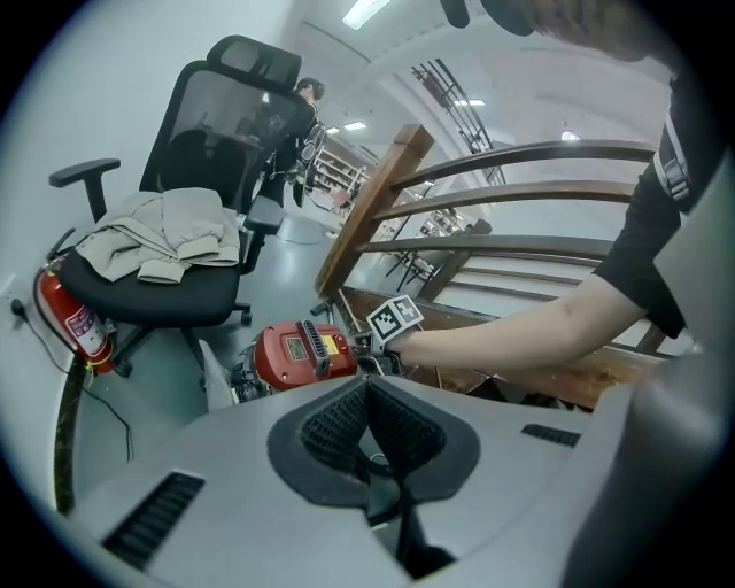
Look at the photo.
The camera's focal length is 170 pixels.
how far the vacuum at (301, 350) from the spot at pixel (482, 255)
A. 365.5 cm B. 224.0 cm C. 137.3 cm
B.

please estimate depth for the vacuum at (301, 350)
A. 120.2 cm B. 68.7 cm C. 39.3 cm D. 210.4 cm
C.

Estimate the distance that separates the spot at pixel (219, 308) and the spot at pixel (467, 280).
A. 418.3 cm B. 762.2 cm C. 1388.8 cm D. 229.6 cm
D.

